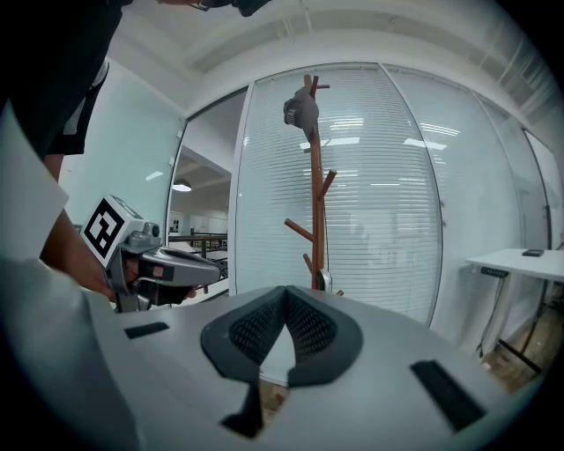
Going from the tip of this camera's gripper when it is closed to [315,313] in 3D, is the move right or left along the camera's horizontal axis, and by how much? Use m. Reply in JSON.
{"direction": "right", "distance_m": 0.025}

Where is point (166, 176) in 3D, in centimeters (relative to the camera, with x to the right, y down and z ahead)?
(-119.7, -47.3, 106.3)

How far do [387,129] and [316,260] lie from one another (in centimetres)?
75.4

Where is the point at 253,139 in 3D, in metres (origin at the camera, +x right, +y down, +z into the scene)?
(-0.190, -0.531, 0.759)

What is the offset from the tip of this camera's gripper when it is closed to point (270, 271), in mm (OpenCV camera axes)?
(-54, 194, 539)

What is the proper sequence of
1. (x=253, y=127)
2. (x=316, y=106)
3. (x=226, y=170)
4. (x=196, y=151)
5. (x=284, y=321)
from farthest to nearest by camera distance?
(x=226, y=170) > (x=196, y=151) > (x=253, y=127) > (x=316, y=106) > (x=284, y=321)

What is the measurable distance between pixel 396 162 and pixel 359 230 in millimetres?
376

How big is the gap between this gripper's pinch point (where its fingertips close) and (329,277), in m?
0.23

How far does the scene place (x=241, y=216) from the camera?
0.73 m

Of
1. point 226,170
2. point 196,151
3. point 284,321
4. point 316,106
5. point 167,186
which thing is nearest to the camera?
point 284,321

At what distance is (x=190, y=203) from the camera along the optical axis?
3369 millimetres

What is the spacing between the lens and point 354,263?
0.53 meters

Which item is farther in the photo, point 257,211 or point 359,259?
point 257,211

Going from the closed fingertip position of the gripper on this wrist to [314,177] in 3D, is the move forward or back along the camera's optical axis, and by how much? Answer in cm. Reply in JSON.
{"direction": "forward", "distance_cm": 24.9}

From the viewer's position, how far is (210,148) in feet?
6.31

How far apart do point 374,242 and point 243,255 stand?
2.111 feet

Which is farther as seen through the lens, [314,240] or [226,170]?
[226,170]

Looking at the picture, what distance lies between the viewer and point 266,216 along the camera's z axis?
0.68 meters

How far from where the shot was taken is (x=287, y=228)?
0.64 meters

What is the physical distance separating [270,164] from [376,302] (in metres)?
0.87

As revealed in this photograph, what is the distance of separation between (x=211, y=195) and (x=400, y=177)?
13.236 feet

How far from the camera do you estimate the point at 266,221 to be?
2.220 ft

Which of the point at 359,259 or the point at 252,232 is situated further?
the point at 252,232

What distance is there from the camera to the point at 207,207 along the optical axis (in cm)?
350.0

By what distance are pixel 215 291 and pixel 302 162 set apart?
93.32 inches

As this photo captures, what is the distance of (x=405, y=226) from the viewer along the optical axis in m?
0.45

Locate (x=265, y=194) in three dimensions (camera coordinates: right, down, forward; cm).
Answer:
(-9.2, -15.2, 69.3)
